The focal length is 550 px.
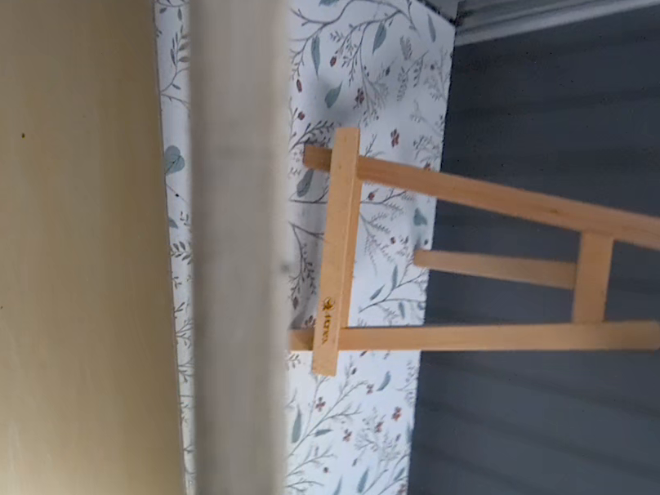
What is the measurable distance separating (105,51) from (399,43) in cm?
37.2

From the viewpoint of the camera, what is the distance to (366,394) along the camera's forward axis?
0.595 meters

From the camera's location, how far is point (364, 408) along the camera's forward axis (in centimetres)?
59.6

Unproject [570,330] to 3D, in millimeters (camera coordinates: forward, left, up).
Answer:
(411, -159, -55)

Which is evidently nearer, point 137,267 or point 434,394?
point 137,267

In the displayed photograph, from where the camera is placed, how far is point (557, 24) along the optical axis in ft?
2.236

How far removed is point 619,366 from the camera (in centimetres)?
61.6

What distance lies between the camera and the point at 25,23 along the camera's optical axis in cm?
25.0

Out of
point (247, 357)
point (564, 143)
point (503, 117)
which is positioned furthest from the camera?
point (503, 117)

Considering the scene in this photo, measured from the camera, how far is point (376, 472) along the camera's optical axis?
624 mm

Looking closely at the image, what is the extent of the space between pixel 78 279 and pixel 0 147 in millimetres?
74

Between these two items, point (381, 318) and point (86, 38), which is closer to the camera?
point (86, 38)

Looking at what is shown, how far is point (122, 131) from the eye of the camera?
29.2 centimetres

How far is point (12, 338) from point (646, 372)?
0.586 meters

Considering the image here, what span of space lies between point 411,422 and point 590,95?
387 mm

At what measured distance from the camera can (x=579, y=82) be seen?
26.13 inches

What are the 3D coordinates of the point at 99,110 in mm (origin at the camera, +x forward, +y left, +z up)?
(281, 124, 68)

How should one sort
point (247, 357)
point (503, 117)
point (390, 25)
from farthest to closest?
point (503, 117)
point (390, 25)
point (247, 357)

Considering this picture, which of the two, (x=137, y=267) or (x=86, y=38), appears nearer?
(x=86, y=38)

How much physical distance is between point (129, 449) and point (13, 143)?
0.177 m

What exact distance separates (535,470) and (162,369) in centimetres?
49.3

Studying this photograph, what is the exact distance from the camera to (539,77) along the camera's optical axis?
2.262 ft

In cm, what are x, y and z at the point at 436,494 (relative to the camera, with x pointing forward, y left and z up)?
(72.4, -13.0, -29.8)
